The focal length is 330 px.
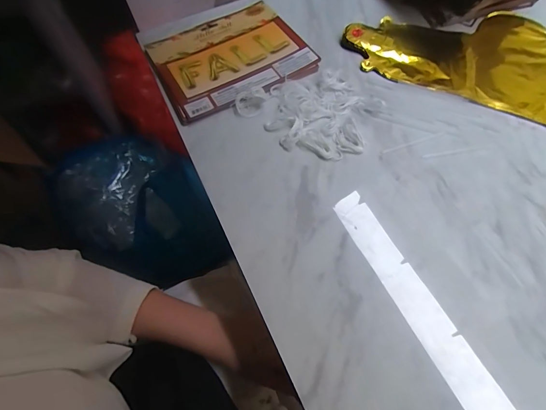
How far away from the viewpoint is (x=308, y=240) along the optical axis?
1.107ft

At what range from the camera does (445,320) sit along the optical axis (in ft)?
0.961

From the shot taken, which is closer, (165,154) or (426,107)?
(426,107)

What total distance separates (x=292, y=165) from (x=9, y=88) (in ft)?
3.260

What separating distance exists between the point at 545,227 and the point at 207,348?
15.66 inches

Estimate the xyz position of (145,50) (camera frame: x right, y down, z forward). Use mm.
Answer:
(-186, -228, 494)

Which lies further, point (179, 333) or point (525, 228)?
point (179, 333)

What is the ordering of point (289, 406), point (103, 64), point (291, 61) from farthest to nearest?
point (103, 64)
point (289, 406)
point (291, 61)

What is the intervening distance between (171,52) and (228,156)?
202mm

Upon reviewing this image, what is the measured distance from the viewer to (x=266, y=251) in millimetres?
332

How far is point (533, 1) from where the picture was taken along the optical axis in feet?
1.601

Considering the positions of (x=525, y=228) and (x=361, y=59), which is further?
(x=361, y=59)

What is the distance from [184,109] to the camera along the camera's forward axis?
421 mm

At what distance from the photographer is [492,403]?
26.1cm

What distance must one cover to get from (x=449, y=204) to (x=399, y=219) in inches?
2.35

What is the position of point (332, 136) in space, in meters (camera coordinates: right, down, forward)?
(0.072, -0.082, 0.395)

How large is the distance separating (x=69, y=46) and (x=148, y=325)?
2.971 ft

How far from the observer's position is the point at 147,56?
0.481 m

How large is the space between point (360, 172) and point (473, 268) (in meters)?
0.146

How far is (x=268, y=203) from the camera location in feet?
1.184

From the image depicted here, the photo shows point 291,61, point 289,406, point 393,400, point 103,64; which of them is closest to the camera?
point 393,400

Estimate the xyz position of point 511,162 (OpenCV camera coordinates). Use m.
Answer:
(0.267, -0.048, 0.361)

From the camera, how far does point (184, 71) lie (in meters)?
0.458
